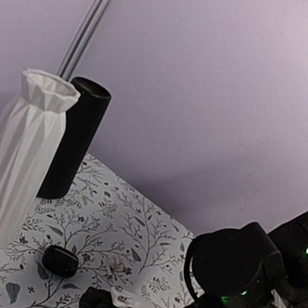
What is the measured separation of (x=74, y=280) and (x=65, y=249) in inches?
1.85

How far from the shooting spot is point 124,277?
1.587ft

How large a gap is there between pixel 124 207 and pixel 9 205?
338 millimetres

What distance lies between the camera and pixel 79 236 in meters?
0.508

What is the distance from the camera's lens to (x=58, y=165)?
50.5 centimetres

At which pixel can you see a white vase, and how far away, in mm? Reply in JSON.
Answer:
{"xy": [17, 154], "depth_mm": 316}

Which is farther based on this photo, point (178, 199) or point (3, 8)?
point (178, 199)

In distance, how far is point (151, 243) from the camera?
1.990ft

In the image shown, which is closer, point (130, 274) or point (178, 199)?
point (130, 274)

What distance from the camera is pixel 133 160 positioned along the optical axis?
0.804 m

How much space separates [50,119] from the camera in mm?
317

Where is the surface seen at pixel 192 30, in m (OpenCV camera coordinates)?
(0.094, -0.290, 0.695)

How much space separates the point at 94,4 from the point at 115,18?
0.065m

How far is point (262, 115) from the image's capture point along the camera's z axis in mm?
685

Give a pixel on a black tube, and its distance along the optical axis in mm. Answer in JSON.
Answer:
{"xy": [74, 135], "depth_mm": 488}

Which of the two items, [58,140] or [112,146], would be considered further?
[112,146]

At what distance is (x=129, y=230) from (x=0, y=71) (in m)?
0.427

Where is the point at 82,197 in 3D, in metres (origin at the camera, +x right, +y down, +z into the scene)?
(-0.142, 0.085, 0.606)

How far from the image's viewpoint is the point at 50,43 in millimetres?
687
